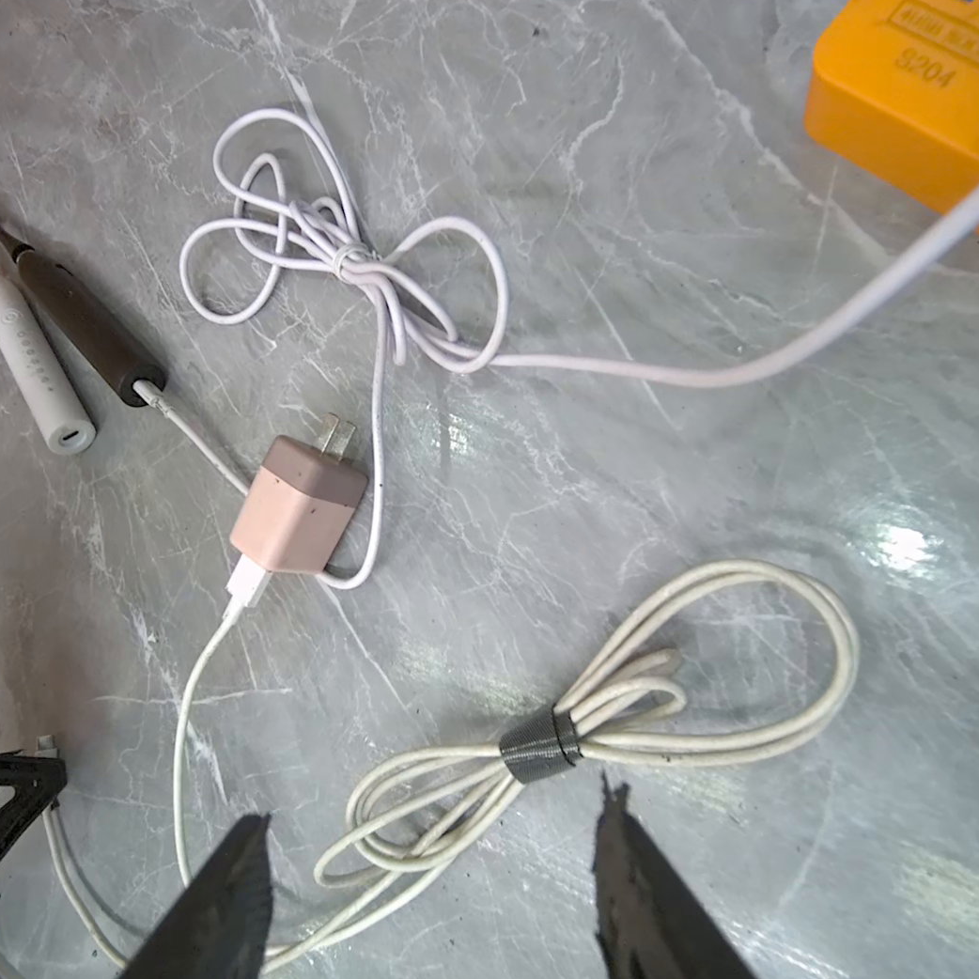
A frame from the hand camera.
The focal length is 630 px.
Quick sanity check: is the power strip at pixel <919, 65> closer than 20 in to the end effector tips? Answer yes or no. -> yes
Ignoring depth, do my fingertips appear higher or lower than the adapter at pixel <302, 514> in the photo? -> The fingertips are lower in the photo.
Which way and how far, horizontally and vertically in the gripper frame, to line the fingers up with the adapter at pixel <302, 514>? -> Go 2.1 in left and 1.2 in down.
